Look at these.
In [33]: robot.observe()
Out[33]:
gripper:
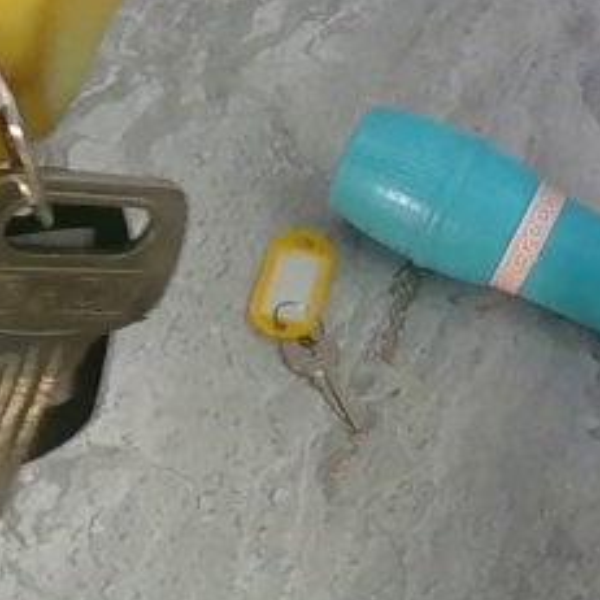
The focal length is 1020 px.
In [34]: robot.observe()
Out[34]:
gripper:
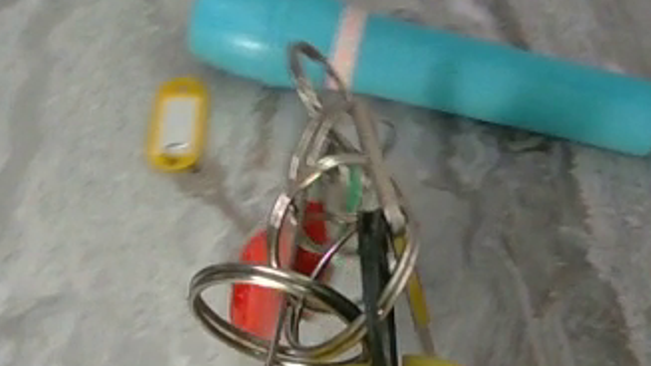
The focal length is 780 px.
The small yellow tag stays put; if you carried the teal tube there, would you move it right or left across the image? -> left
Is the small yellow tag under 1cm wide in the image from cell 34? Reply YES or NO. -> NO
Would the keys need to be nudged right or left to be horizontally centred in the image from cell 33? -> right
